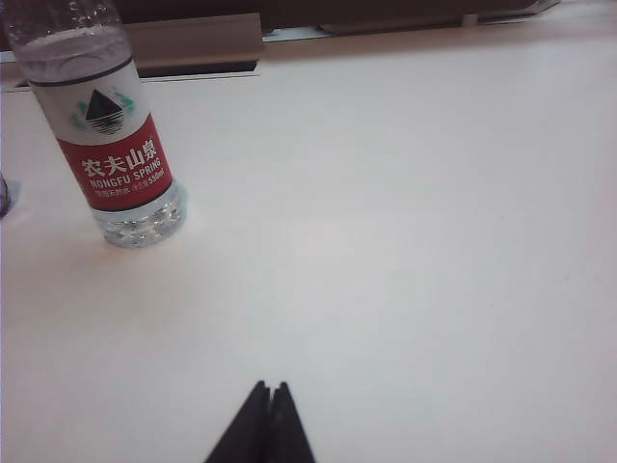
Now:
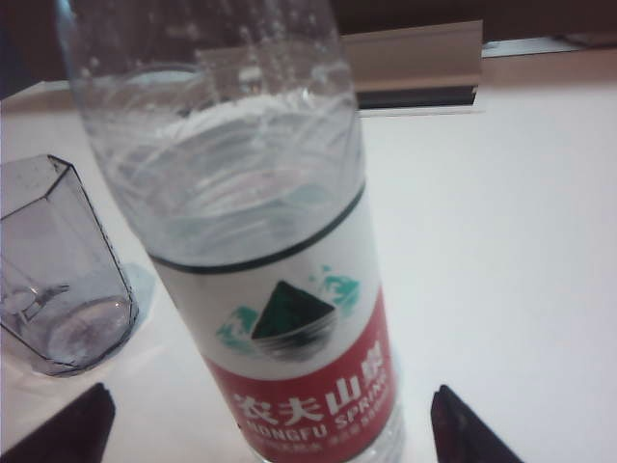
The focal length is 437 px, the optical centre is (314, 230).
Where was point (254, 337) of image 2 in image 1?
[87, 119]
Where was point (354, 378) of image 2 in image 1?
[139, 151]
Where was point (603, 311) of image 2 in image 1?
[294, 159]
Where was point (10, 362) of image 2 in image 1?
out of view
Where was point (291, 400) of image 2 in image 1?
[109, 158]
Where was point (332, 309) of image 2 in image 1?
[120, 109]
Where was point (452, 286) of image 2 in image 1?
[222, 160]
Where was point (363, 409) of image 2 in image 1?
[148, 172]
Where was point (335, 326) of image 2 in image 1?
[124, 118]
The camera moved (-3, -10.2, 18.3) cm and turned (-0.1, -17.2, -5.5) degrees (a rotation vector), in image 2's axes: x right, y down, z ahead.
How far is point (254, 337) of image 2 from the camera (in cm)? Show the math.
Match in image 1: (87, 119)
Lens distortion: small
Without the rotation = (87, 119) rotated by (0.1, 17.2, 5.5) degrees = (245, 115)
Parallax in y = 115 − 337 = -222 px
Pixels from centre = 115 − 230 = -115 px
Depth = (focal length × move down − pixels from centre × move ahead) / parallax = (437 × (-10.2) − (-115) × 18.3) / (-222) = (-4457.4 − (-2104.5)) / (-222) = -2352.9 / (-222) = 10.6 cm
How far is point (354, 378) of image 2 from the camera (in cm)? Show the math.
Match in image 1: (139, 151)
Lens distortion: small
Without the rotation = (139, 151) rotated by (0.1, 17.2, 5.5) degrees = (286, 146)
Parallax in y = 146 − 378 = -232 px
Pixels from centre = 146 − 230 = -84 px
Depth = (focal length × move down − pixels from centre × move ahead) / parallax = (437 × (-10.2) − (-84) × 18.3) / (-232) = (-4457.4 − (-1537.2)) / (-232) = -2920.2 / (-232) = 12.6 cm
